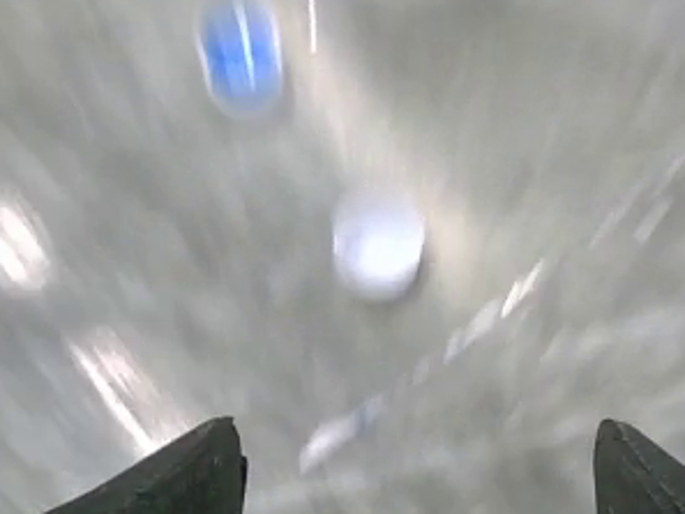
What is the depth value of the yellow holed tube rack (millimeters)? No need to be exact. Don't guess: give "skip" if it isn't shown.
skip

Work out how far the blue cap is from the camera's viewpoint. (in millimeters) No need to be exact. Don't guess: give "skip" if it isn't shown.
328

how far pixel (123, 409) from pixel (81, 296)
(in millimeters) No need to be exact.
43

